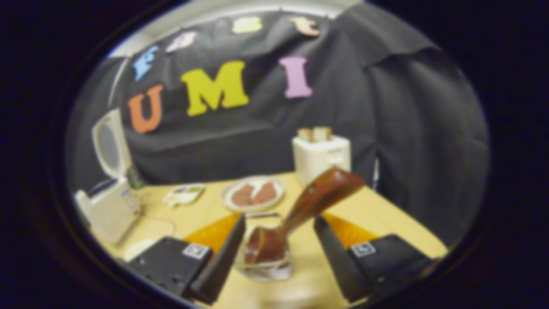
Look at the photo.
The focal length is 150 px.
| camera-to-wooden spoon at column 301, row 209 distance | 10 cm. |
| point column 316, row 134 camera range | 42 cm. |
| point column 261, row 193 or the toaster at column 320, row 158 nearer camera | The toaster at column 320, row 158. |
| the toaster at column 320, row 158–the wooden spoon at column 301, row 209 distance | 24 cm. |
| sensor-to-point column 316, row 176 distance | 34 cm. |
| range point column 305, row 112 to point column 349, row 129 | 28 cm. |
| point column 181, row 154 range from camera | 69 cm. |
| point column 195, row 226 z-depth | 28 cm. |
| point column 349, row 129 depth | 74 cm. |
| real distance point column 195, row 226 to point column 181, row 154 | 57 cm. |
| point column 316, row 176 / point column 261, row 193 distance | 18 cm. |
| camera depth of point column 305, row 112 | 72 cm. |
